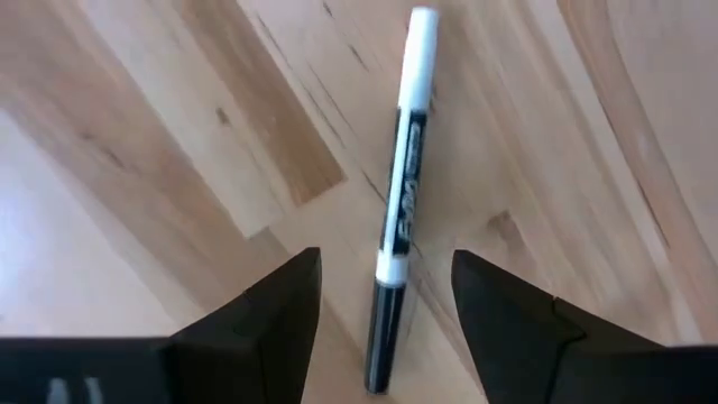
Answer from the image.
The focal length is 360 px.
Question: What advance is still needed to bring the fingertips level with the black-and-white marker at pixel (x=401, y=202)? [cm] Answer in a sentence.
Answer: The gripper's remaining advance to be level with the black-and-white marker at pixel (x=401, y=202) is 1.9 cm.

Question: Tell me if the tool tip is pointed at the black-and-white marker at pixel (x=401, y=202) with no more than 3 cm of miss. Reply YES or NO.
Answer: YES

